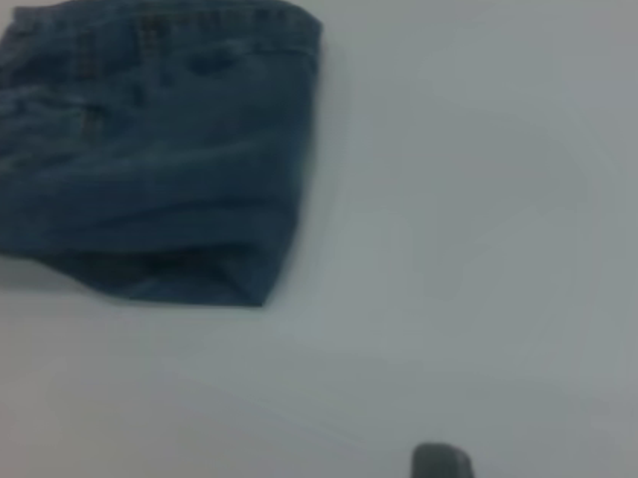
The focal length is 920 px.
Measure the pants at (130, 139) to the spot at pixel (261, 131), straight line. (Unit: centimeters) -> 8.6 cm
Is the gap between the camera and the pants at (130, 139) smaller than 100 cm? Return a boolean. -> true
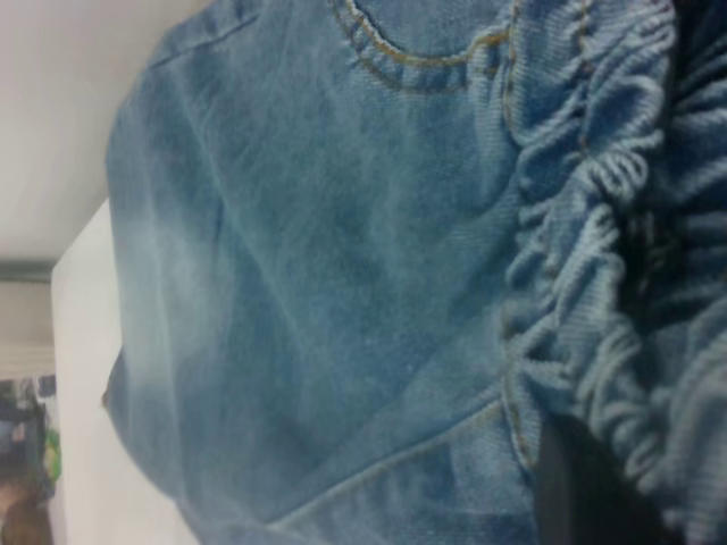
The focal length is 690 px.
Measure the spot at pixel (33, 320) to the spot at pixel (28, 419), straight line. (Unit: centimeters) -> 154.3 cm
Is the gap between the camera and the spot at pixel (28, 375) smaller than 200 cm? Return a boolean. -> true
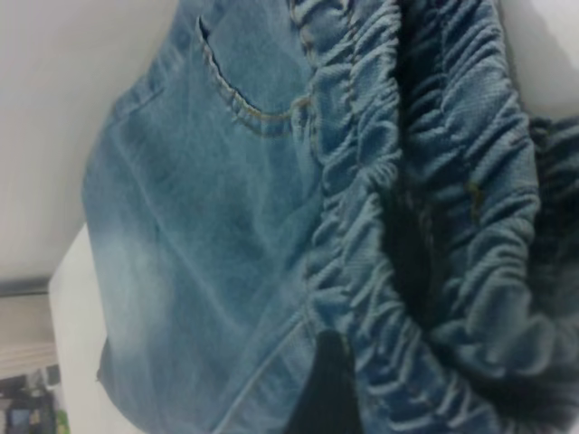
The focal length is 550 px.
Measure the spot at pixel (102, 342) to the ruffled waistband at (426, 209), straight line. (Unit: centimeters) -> 61.8 cm
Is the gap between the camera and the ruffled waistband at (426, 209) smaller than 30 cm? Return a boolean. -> true
